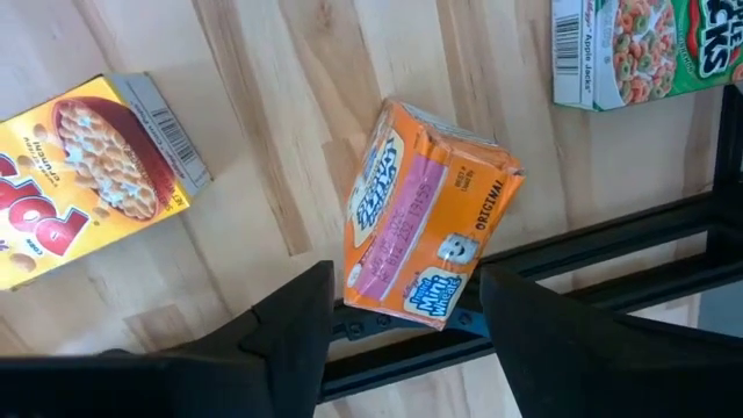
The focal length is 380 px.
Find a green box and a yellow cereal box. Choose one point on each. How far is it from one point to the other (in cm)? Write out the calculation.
Green box: pixel (639, 47), depth: about 19.5 cm
Yellow cereal box: pixel (80, 174), depth: about 18.4 cm
Difference across the image: about 29.2 cm
Depth difference = 19.5 - 18.4 = 1.1 cm
Total distance = sqrt(difference across the image^2 + depth difference^2) = sqrt(29.2^2 + 1.1^2) = 29.2 cm
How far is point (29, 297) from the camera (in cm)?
24.9
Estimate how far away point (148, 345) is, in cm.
27.5
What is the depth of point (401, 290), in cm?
13.5
